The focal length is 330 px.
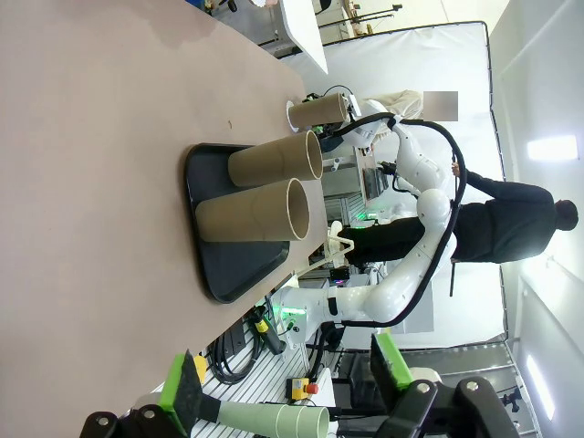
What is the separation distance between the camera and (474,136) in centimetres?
270.2

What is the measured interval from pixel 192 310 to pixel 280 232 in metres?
0.171

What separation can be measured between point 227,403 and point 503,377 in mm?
3503

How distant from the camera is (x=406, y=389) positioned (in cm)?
9.4

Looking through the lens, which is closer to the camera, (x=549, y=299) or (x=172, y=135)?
(x=172, y=135)

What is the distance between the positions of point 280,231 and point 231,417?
1.635 ft

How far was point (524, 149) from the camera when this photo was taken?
2.623m

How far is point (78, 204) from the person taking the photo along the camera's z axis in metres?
0.286

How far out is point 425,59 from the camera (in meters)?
2.530

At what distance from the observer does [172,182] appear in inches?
17.11

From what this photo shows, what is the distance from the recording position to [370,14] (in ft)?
11.347

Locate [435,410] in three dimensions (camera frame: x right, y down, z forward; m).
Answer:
(0.049, 0.060, 0.089)

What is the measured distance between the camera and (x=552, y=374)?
2.223 metres

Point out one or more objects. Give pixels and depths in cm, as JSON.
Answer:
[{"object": "tray cups", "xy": [273, 162], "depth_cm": 53.1}]

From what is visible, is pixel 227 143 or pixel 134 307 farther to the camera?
pixel 227 143

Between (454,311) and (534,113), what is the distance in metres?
2.114

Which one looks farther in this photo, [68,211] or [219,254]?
[219,254]

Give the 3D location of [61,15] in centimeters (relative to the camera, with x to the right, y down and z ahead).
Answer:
(-24.2, -22.6, 24.5)
